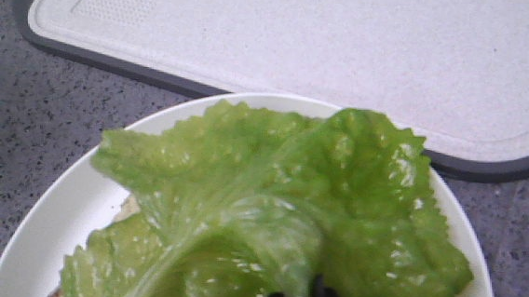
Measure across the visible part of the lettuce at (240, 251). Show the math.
Real size ≈ 12.1 cm
Edge pixels: (61, 281), (444, 218)
Size in pixels = √((444 - 61)² + (281 - 218)²) = 388 px
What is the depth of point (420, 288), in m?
0.132
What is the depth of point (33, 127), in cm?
24.6
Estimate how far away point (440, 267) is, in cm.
13.8
